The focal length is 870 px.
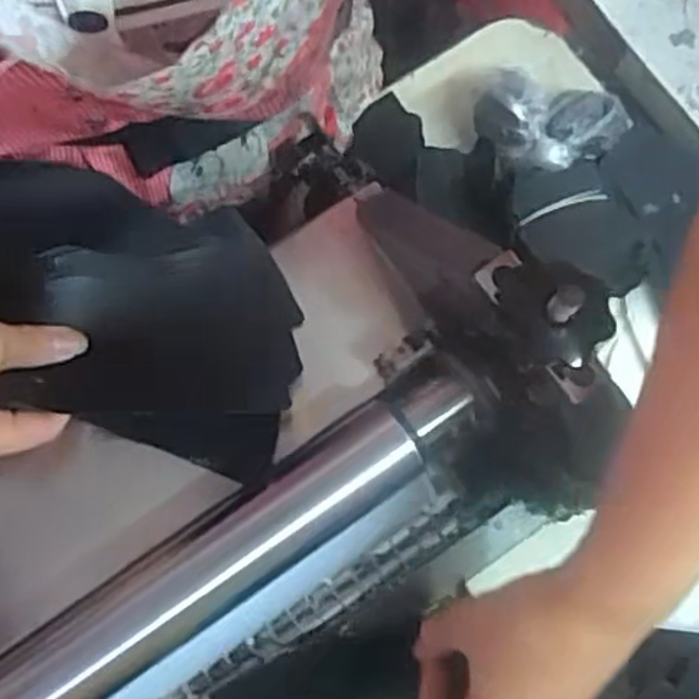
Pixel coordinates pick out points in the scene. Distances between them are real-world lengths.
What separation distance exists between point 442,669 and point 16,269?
0.924ft

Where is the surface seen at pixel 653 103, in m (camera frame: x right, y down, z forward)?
(0.240, -0.195, 0.696)

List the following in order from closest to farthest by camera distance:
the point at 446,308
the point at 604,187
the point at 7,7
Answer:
the point at 7,7
the point at 446,308
the point at 604,187

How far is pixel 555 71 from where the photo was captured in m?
0.723

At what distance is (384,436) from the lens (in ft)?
1.359

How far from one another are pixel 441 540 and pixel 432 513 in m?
0.016

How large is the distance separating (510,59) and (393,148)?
15.7 centimetres

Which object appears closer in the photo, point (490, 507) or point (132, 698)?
point (132, 698)

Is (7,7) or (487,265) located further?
(487,265)

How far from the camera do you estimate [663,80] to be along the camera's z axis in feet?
2.275

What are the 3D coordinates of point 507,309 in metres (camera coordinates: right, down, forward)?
(0.066, -0.017, 0.366)

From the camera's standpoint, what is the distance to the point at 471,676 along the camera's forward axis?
38.6 centimetres

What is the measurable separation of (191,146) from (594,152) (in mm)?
310

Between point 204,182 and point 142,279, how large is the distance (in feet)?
0.285

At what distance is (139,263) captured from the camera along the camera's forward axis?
446 mm

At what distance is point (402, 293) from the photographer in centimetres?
46.5

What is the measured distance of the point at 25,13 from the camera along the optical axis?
0.266 metres

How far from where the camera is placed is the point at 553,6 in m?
1.226

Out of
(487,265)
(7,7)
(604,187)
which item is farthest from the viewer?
(604,187)

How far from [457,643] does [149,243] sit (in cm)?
24.9

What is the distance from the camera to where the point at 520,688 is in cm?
36.2

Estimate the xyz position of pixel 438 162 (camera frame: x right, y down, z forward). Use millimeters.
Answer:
(66, -139, 649)
